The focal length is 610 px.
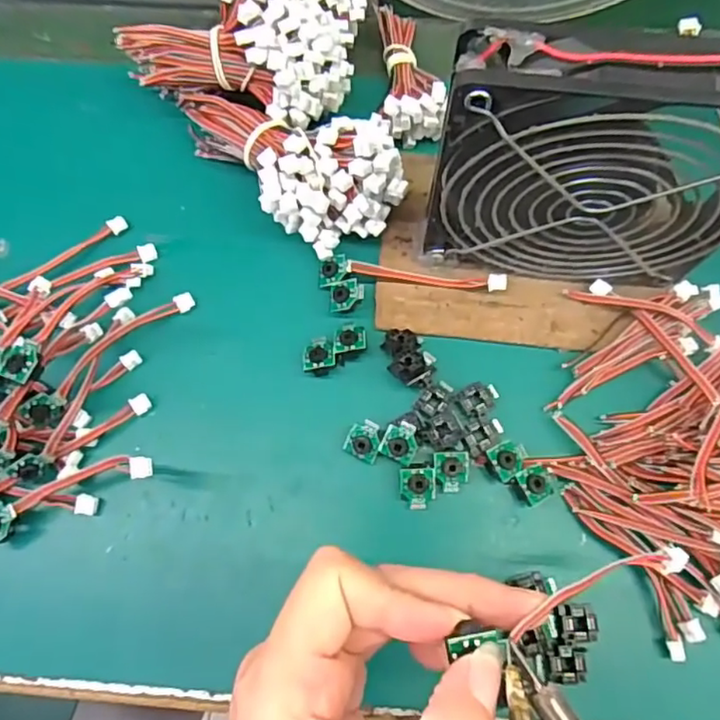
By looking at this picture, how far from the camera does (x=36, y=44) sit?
1.110ft

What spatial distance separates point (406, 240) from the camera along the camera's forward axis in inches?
11.78

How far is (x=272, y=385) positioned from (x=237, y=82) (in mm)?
150

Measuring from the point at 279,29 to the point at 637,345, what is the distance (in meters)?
0.22

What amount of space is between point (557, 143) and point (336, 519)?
172 mm

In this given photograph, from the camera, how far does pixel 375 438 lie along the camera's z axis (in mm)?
263

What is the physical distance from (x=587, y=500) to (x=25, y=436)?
0.24m

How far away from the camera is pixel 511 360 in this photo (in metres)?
0.28

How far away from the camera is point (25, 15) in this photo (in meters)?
0.35

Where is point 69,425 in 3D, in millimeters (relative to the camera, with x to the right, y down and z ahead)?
(-126, 28, 264)

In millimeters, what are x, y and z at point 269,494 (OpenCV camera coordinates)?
(-40, 59, 268)

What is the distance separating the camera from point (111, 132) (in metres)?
0.32

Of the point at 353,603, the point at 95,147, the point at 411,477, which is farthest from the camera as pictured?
the point at 95,147

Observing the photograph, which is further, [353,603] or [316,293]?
[316,293]

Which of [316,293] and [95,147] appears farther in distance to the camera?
[95,147]

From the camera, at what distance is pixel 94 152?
12.57 inches

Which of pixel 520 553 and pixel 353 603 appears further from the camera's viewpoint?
pixel 520 553

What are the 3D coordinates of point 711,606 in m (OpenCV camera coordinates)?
(0.142, 0.100, 0.249)

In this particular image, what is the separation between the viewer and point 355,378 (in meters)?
0.28

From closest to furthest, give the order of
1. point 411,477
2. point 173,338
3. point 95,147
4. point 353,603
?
1. point 353,603
2. point 411,477
3. point 173,338
4. point 95,147

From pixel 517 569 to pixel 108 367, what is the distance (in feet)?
0.66

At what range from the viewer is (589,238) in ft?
0.83
